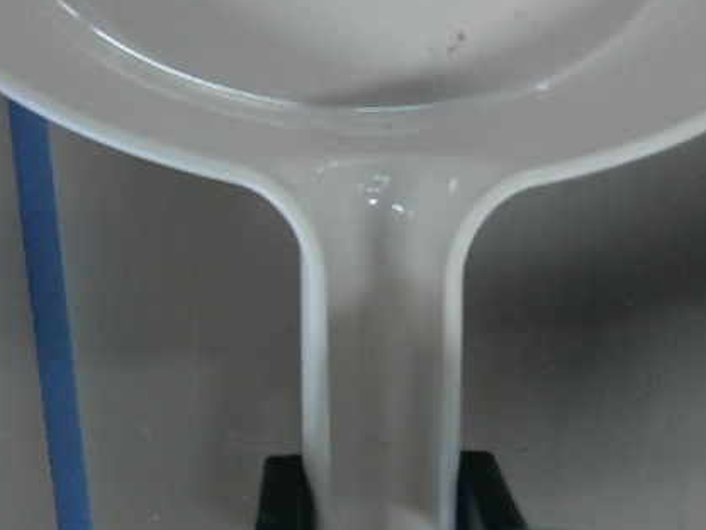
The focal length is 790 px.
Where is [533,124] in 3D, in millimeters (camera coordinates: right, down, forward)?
(41, -32, 186)

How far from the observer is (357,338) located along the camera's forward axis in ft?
0.518

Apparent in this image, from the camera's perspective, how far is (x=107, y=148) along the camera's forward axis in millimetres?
213

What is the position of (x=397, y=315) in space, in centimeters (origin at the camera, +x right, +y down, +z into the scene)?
(0.9, 1.0, 15.8)

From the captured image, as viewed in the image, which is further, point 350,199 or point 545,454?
point 545,454

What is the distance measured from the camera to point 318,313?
0.153 meters

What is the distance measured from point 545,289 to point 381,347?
91 mm

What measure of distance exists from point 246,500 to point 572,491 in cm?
10.0

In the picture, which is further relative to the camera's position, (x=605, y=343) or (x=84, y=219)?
(x=605, y=343)

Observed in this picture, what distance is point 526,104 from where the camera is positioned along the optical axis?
20.6 cm

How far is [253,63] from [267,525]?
12.5 centimetres

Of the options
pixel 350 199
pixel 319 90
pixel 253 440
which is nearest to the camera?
pixel 350 199

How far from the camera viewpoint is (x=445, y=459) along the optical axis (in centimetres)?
14.9

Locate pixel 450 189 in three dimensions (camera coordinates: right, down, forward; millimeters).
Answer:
(19, -15, 156)

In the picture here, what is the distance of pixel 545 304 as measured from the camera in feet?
0.769

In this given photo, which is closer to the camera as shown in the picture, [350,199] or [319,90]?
[350,199]

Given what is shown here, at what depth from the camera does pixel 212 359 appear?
225 mm

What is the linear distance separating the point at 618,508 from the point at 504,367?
61mm

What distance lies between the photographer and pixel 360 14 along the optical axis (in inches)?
8.19

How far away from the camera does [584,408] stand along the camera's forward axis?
0.241 metres

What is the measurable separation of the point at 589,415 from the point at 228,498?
112 mm

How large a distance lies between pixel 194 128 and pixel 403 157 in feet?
0.151

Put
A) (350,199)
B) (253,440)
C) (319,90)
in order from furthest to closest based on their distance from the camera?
(253,440), (319,90), (350,199)
